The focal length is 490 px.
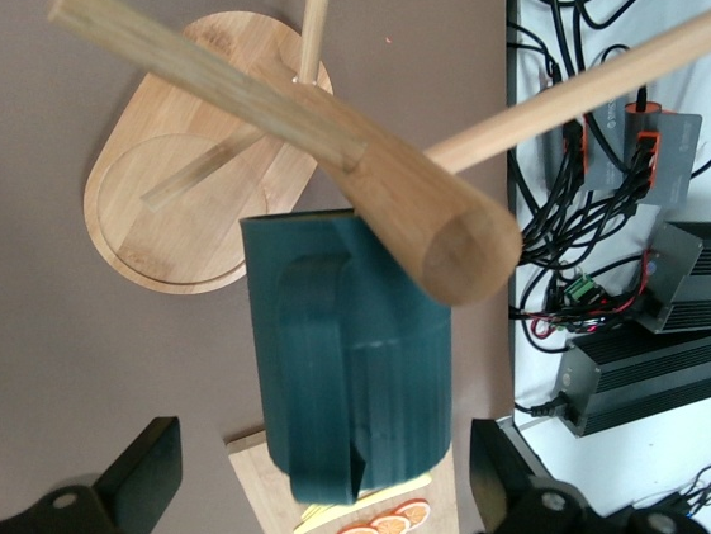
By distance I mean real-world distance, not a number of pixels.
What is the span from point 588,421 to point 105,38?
25.80 inches

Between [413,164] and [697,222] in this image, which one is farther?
[697,222]

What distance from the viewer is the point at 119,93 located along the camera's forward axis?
1.057 feet

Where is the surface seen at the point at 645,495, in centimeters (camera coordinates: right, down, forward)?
(52.7, 41.5, 88.9)

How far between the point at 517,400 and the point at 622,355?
13.7 centimetres

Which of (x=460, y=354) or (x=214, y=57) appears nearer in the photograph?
(x=214, y=57)

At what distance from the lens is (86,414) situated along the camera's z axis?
431mm

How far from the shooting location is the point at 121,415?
17.43 inches

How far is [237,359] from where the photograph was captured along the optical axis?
1.491ft

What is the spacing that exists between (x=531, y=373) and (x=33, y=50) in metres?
0.587

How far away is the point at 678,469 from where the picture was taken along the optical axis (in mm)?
883

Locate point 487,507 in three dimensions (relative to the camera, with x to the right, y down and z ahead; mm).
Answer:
(35, 65, 132)

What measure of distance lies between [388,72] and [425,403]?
0.283 m

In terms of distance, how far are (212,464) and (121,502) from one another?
1.408 ft

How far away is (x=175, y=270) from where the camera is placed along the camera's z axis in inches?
15.14

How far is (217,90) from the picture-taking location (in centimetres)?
10.4

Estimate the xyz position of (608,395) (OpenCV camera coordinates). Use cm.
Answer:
(30.4, 15.4, 58.7)

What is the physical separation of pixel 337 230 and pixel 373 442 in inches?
2.79

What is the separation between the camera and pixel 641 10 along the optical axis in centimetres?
42.0

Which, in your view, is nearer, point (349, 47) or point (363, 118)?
point (363, 118)

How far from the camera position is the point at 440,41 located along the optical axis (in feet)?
1.224

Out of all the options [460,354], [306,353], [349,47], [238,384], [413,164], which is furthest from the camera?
[460,354]

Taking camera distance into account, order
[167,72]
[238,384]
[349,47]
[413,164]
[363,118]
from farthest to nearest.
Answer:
[238,384]
[349,47]
[363,118]
[413,164]
[167,72]
